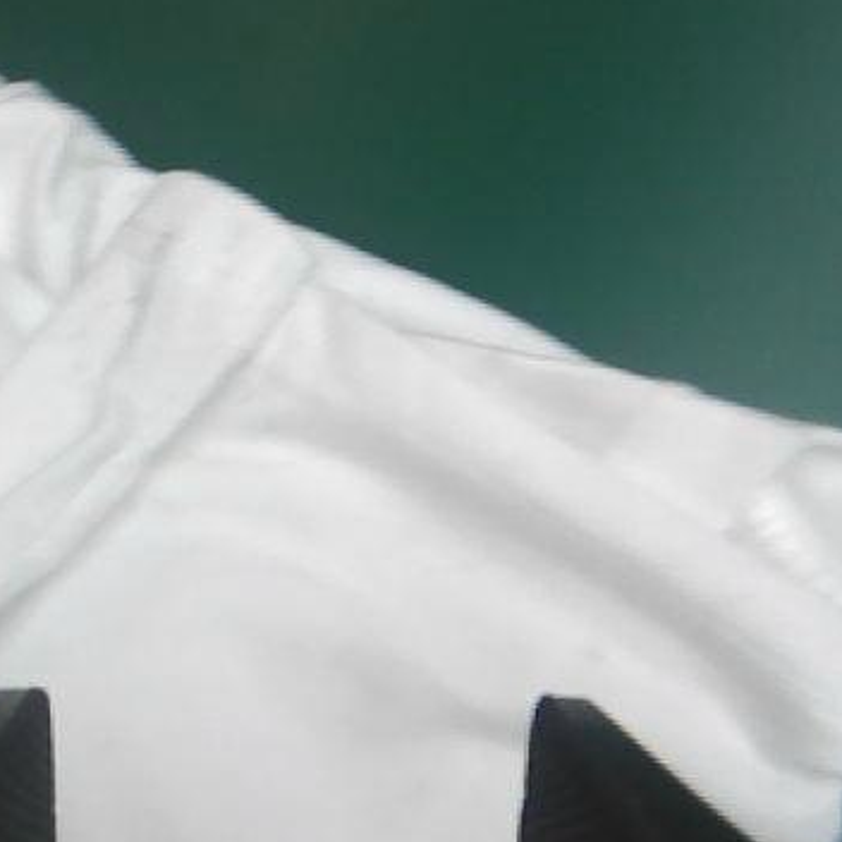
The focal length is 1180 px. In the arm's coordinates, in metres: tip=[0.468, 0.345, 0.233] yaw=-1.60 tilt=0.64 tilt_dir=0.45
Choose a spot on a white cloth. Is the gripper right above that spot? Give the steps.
White cloth: at (41, 415)
Going straight down, the gripper lands at: (478, 743)
Offset right in the picture ≈ -0.098 m
Offset up in the picture ≈ 0.071 m
Picture right, in the arm's axes = (cos(yaw), sin(yaw)) = (cos(-1.60), sin(-1.60)) = (-0.029, -1.000)
Picture up, in the arm's axes = (-sin(yaw), cos(yaw)) = (1.000, -0.029)
Move = offset right · picture right + offset up · picture up = -0.098 · (-0.029, -1.000) + 0.071 · (1.000, -0.029) = (0.074, 0.096) m
Goal = tip + move = (0.468, 0.345) + (0.074, 0.096) = (0.542, 0.441) m
Distance to move = √(0.074² + 0.096²) = 0.121 m
Lined up (within 0.02 m)? 0.121 ≥ 0.02, so no
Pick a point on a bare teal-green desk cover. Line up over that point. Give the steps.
Bare teal-green desk cover: at (747, 173)
Going straight down, the gripper lands at: (478, 743)
Offset right in the picture ≈ 0.057 m
Offset up in the picture ≈ 0.121 m
Picture right, in the arm's axes = (cos(yaw), sin(yaw)) = (cos(-1.60), sin(-1.60)) = (-0.029, -1.000)
Picture up, in the arm's axes = (-sin(yaw), cos(yaw)) = (1.000, -0.029)
Move = offset right · picture right + offset up · picture up = 0.057 · (-0.029, -1.000) + 0.121 · (1.000, -0.029) = (0.119, -0.061) m
Goal = tip + move = (0.468, 0.345) + (0.119, -0.061) = (0.587, 0.284) m
Distance to move = √(0.119² + (-0.061)²) = 0.134 m
Already lined up (within 0.02 m)? 0.134 ≥ 0.02, so no
